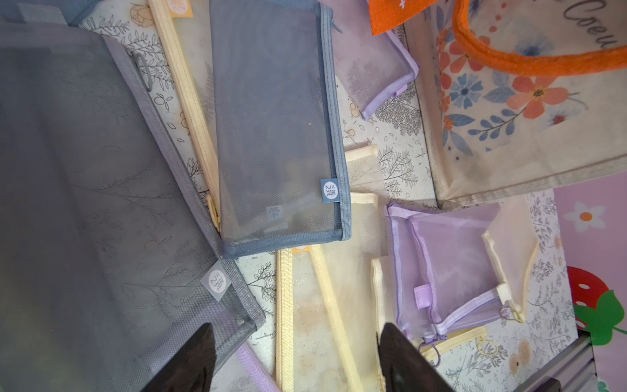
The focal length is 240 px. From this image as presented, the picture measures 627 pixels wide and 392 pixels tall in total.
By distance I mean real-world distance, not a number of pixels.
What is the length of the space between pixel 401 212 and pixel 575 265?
56.5cm

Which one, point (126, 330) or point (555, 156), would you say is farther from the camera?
point (555, 156)

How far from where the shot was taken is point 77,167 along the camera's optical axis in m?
0.150

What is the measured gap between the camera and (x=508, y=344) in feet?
1.246

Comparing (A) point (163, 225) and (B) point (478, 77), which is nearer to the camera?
(A) point (163, 225)

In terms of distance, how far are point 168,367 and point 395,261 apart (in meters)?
0.225

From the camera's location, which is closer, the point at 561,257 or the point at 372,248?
the point at 372,248

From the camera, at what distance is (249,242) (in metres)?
0.196

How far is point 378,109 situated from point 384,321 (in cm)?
23.0

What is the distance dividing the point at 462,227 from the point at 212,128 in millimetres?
318

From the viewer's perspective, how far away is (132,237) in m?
0.159

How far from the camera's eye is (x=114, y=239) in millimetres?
154

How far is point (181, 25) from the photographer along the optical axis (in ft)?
0.640

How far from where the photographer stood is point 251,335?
189 millimetres

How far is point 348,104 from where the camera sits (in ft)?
0.909

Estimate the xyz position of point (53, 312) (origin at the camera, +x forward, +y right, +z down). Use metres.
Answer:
(0.134, -0.160, 0.067)

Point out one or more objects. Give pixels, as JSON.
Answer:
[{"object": "dark grey mesh pouch", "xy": [63, 198]}]

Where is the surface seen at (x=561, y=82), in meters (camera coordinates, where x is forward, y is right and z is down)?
(0.224, 0.220, -0.095)
